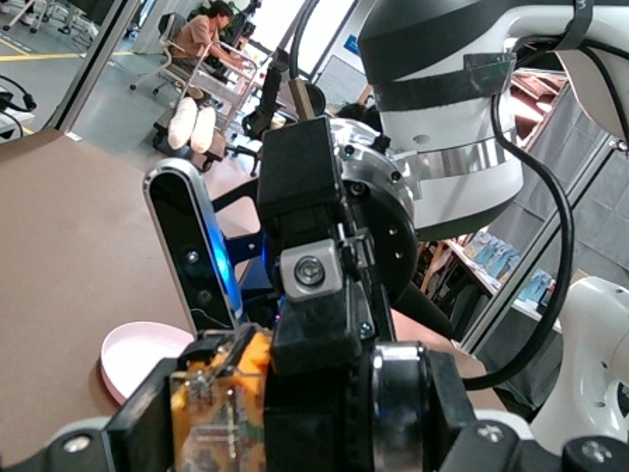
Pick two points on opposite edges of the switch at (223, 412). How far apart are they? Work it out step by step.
Real size: about 2.3 cm
Endpoints: (170, 410), (263, 414)
Size in pixels = sqrt((263 - 170)^2 + (414 - 410)^2) = 93 px
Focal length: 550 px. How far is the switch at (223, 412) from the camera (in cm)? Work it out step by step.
Distance from the camera = focal length * real size / size in pixels = 550 * 2.3 / 93 = 13.6 cm
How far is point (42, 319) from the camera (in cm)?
66.8
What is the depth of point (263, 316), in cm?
24.3
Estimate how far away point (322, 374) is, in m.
0.14
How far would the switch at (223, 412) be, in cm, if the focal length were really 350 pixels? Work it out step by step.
Distance from the camera = focal length * real size / size in pixels = 350 * 2.3 / 93 = 8.7 cm
